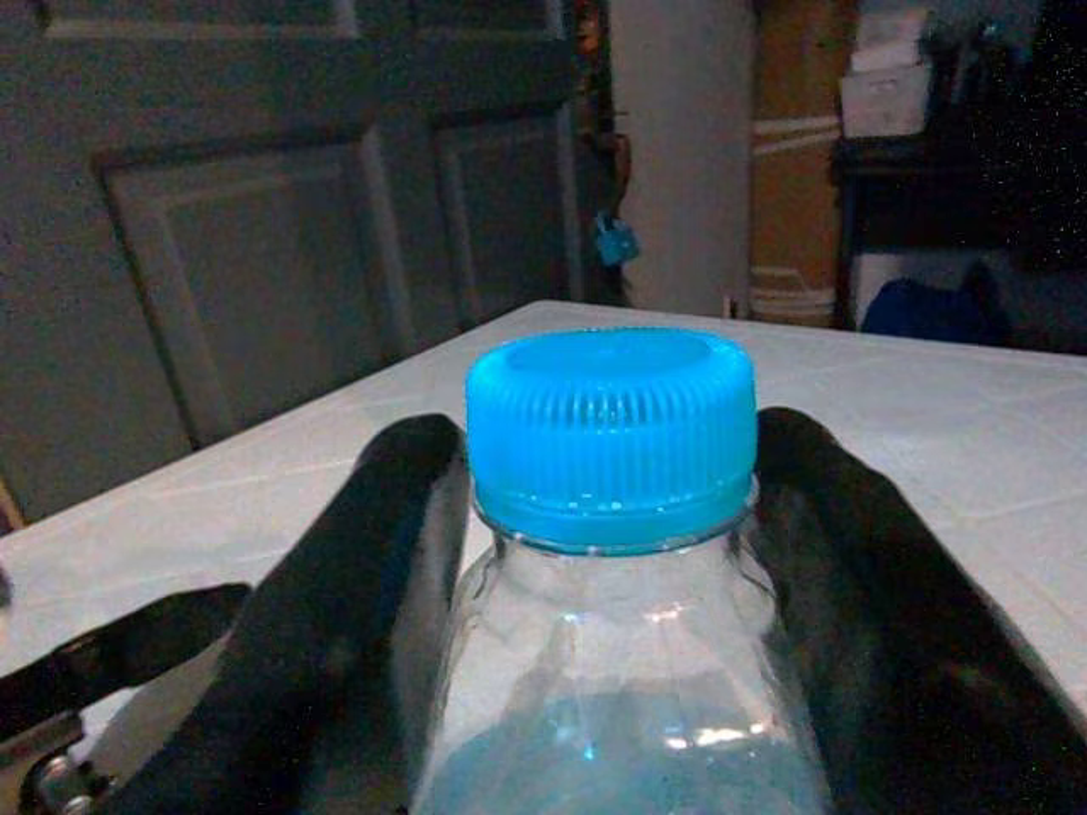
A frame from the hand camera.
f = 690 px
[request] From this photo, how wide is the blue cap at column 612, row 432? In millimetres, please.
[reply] 33 millimetres
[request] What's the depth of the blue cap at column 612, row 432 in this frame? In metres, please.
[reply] 0.067 metres
